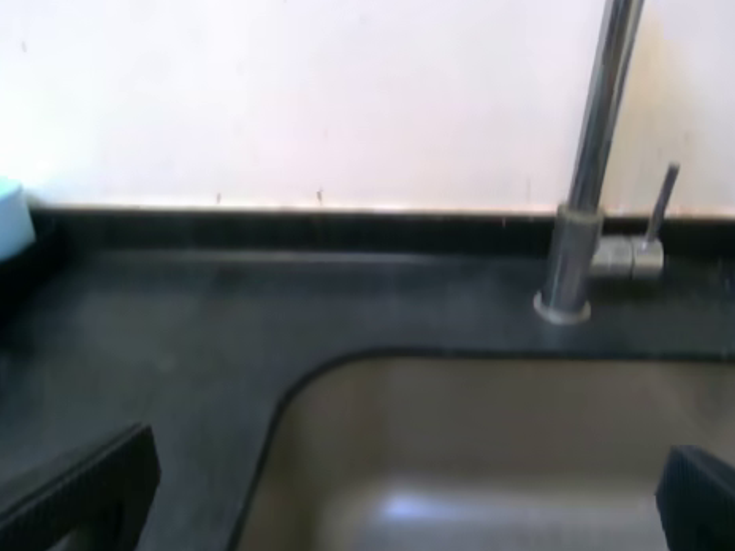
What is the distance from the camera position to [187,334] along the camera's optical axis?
1.478ft

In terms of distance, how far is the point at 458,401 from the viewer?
1.404 ft

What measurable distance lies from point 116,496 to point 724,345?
459 millimetres

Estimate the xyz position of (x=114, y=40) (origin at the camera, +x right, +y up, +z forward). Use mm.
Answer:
(-218, 204, 467)

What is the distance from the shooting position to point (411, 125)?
1.583ft

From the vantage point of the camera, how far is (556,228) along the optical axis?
41.3cm

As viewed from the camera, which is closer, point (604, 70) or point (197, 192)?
point (604, 70)

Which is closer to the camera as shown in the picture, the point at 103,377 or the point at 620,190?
the point at 103,377

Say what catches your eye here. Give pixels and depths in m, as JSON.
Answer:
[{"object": "tap", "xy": [602, 148], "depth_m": 0.371}]

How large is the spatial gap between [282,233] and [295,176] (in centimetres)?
6.0

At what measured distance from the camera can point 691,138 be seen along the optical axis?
1.540 ft

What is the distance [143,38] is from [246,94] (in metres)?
0.095

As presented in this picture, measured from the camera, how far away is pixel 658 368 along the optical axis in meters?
0.403

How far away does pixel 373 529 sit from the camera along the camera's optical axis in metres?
0.399

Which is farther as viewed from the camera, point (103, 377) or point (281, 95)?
point (281, 95)

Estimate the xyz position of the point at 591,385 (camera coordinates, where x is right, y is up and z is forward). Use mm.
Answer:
(185, -91, 412)

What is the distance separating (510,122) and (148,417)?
38.6 cm

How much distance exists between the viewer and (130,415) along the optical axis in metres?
0.376
